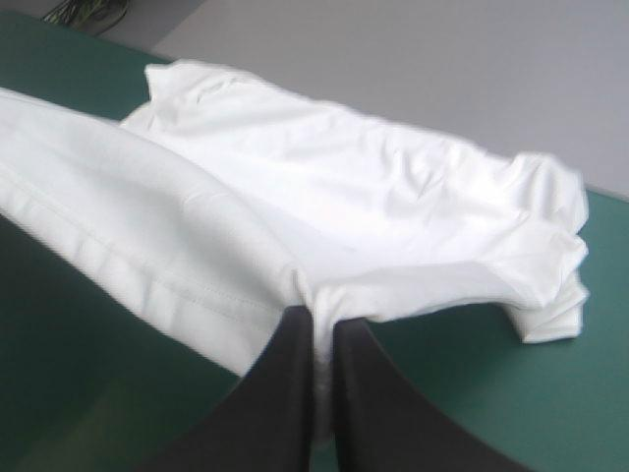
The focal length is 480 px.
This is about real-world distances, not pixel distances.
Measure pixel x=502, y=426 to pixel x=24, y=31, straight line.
0.88m

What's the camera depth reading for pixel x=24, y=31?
0.80m

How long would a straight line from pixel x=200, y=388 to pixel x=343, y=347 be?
0.33m

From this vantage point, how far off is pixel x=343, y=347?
0.10m

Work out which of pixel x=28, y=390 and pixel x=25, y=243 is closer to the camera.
Pixel x=28, y=390

